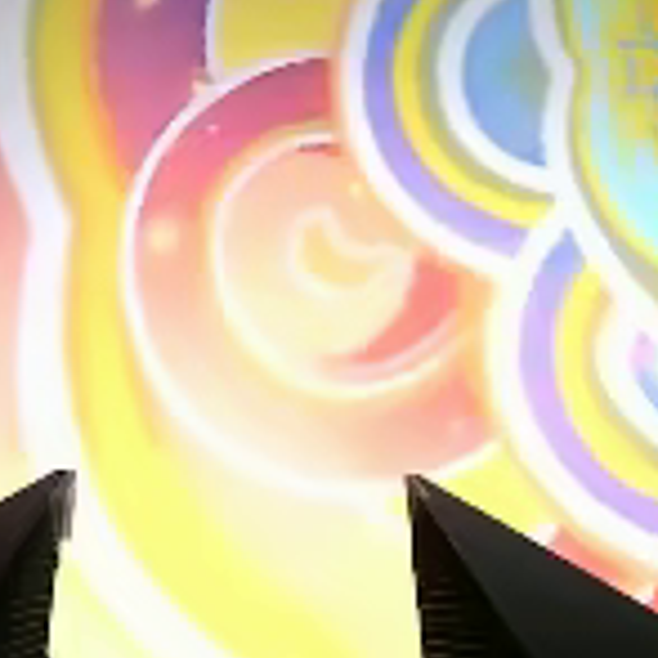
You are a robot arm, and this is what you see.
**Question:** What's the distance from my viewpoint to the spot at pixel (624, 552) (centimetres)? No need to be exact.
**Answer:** approx. 41cm

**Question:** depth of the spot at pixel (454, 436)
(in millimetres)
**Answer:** approx. 424mm

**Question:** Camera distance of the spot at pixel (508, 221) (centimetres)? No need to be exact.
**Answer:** approx. 45cm

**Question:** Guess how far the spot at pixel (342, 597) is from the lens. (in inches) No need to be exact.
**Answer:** approx. 16in

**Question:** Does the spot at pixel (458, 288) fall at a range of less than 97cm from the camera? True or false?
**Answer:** true

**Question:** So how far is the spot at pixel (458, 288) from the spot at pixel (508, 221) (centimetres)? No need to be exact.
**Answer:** approx. 4cm

